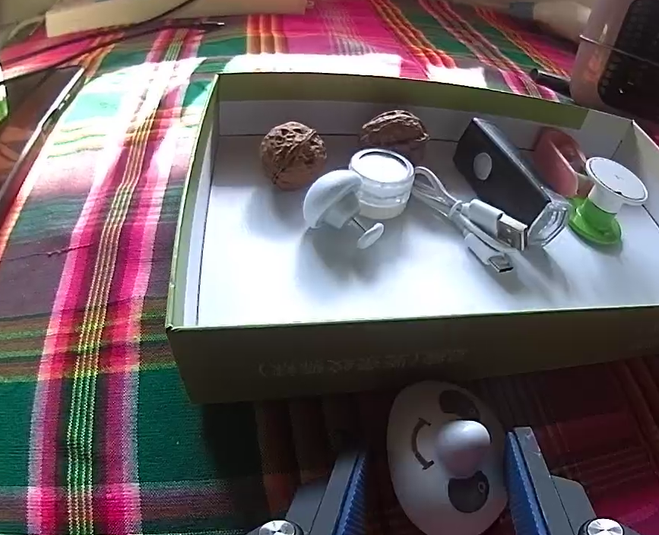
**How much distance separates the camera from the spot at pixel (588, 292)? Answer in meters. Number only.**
0.176

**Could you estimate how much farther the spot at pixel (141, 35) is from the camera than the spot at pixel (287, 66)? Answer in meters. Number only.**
0.045

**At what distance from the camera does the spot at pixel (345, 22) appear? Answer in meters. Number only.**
0.387

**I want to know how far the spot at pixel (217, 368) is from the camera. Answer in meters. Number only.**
0.117

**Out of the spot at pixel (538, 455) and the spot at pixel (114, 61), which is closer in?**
spot at pixel (538, 455)

